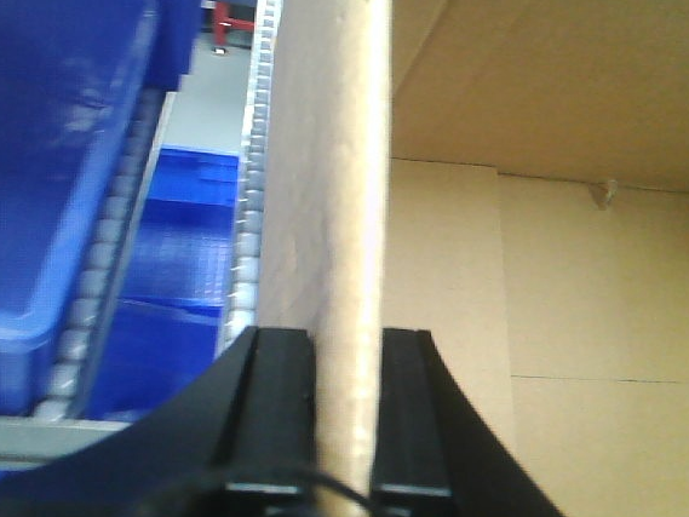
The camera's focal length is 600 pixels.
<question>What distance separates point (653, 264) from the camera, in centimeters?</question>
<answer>about 39.6 cm</answer>
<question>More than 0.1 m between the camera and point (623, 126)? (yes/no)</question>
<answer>yes</answer>
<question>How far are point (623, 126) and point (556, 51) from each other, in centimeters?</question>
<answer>about 8.9 cm</answer>
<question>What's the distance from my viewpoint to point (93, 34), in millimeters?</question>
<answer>about 670 mm</answer>
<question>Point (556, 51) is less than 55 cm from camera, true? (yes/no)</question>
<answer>yes</answer>
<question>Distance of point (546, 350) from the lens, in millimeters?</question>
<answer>about 362 mm</answer>
